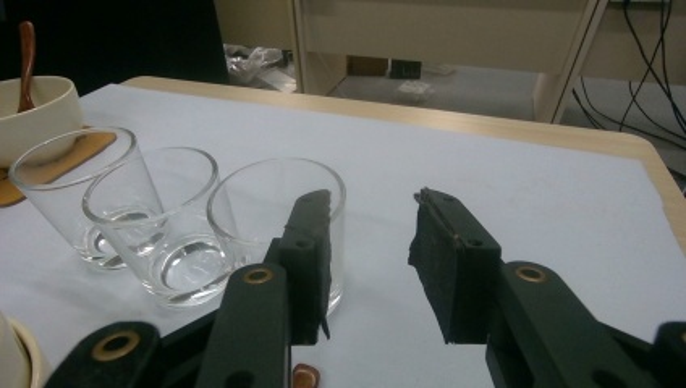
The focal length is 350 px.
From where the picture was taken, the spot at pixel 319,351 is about eight inches away.
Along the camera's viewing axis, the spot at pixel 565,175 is thirteen inches out.
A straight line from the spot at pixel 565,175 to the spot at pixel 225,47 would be one hundred eight inches long.
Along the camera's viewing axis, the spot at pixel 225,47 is one hundred two inches out.
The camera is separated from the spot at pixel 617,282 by nine inches.
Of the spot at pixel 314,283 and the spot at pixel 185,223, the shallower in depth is the spot at pixel 314,283.
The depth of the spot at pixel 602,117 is seventy inches.
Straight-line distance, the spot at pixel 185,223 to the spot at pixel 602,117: eighty-five inches.
